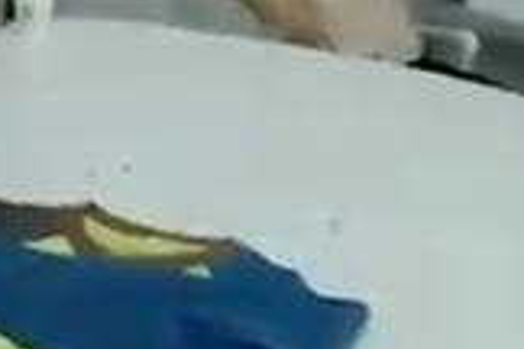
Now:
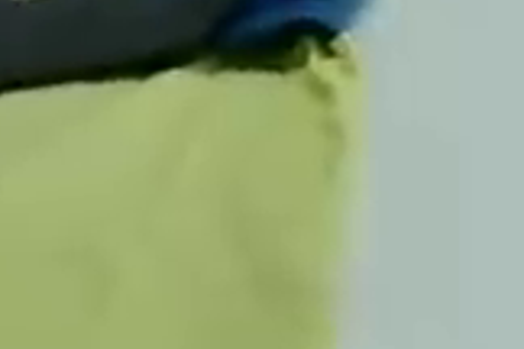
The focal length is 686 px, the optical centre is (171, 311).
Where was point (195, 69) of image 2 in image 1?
out of view
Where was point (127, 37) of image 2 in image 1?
out of view
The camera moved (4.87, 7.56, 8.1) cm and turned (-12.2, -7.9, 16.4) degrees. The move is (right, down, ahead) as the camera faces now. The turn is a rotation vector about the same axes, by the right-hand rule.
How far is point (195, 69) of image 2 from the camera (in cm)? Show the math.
Match in image 1: out of view, so can't triangulate
Depth by eye ≈ 29.2 cm
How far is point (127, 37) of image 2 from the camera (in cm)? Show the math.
Match in image 1: out of view, so can't triangulate
Depth by eye ≈ 32.2 cm
